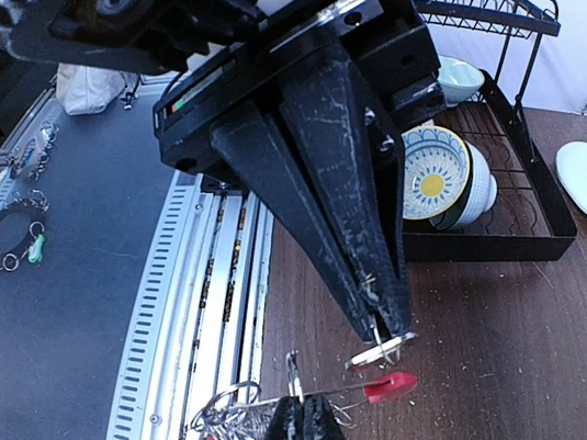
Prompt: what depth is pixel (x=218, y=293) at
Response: around 0.415 meters

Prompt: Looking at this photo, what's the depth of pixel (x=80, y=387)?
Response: around 0.342 meters

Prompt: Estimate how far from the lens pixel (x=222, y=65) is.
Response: around 0.114 meters

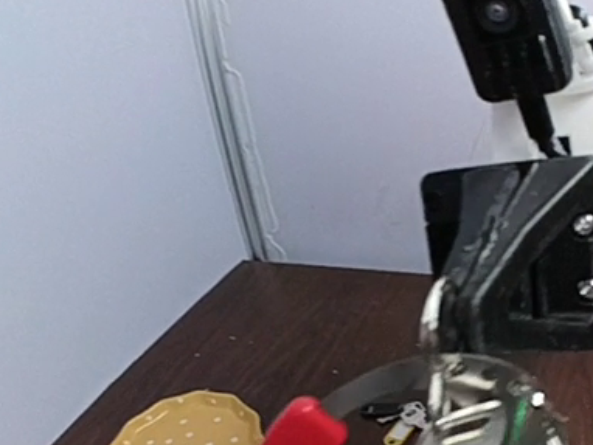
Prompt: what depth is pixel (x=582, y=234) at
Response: around 0.144 meters

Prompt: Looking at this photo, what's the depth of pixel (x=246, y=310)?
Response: around 0.813 meters

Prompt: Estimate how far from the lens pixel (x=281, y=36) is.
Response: around 0.822 meters

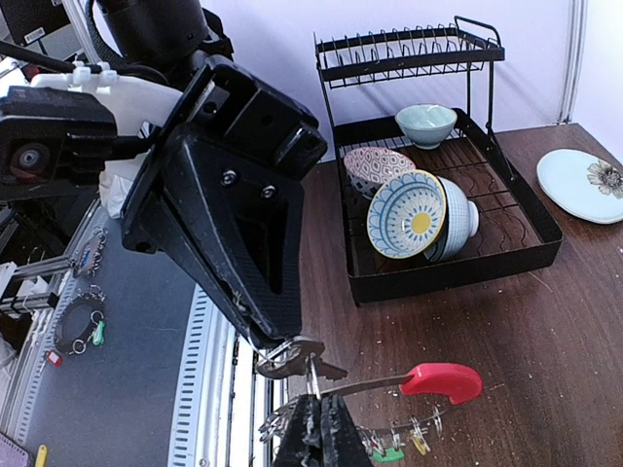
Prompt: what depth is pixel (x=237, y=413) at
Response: around 0.350 meters

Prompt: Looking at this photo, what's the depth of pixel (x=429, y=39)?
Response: around 0.523 meters

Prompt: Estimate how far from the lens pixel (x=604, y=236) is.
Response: around 0.383 meters

